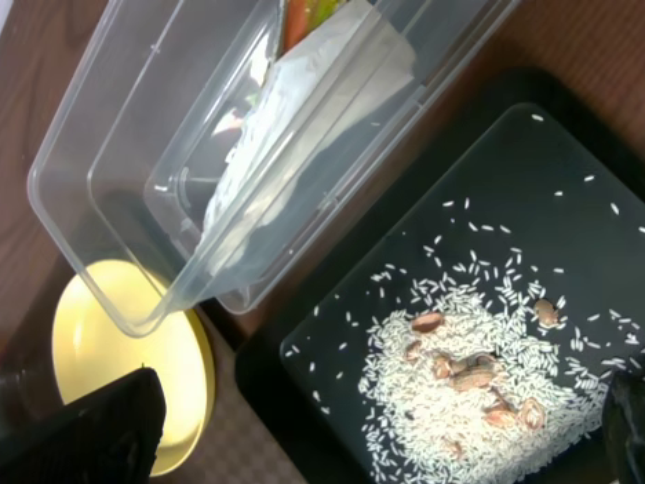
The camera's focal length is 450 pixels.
How much does the wrist need to advance for the fingertips to be even with the yellow plate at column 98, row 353? (Unit: millimeters) Answer: 258 mm
Gripper needs to go left or right to reach the yellow plate? Answer: Left
